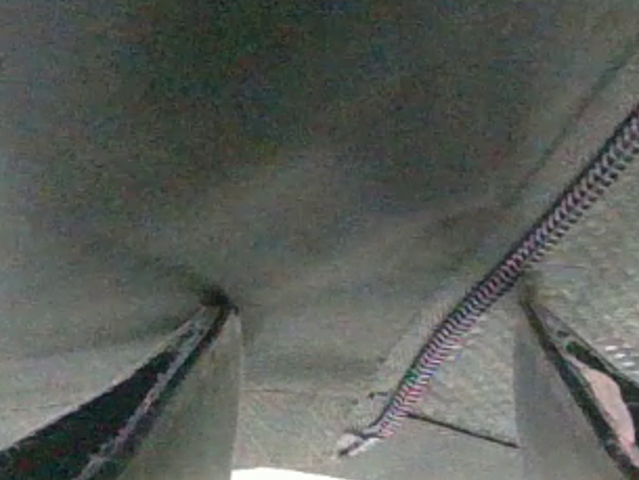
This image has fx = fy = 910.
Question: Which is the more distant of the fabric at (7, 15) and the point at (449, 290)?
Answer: the point at (449, 290)

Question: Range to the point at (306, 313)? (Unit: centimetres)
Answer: around 14.2 cm

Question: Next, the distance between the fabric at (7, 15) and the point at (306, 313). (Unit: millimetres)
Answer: around 62 mm

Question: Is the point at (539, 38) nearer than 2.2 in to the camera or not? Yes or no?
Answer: no

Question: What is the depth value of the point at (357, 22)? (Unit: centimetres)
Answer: around 10.3 cm

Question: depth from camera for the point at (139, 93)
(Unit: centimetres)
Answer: around 11.2 cm

